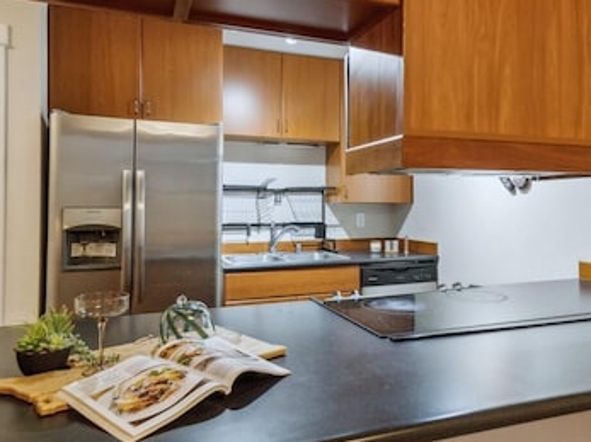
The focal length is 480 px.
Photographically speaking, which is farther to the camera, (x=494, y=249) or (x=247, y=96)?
(x=247, y=96)

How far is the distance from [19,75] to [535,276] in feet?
9.05

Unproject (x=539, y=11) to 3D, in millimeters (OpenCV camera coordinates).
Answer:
(678, -584, 1277)

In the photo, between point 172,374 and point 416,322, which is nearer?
point 172,374

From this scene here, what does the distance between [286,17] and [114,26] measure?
5.80 ft

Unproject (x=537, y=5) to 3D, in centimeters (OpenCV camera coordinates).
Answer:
(67, -60, 128)

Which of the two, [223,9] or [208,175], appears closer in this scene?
[223,9]

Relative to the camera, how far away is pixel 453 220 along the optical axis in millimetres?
3209

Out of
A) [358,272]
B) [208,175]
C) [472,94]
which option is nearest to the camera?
[472,94]

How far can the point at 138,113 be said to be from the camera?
277cm

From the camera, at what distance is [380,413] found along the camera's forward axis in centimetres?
82

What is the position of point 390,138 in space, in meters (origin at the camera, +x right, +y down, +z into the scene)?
(0.26, -0.22, 1.26)

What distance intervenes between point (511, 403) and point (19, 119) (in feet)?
7.99

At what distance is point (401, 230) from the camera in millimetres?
3938

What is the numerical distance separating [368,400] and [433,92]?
0.77 metres

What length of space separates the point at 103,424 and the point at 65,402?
0.12m

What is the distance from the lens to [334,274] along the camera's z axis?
3.25m

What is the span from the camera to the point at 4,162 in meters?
2.37

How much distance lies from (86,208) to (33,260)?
346mm

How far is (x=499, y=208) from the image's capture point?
2.72m

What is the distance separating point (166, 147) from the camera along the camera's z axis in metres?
2.65

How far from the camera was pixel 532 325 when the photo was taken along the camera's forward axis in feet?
4.55

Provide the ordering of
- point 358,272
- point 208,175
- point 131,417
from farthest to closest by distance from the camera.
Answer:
point 358,272 → point 208,175 → point 131,417
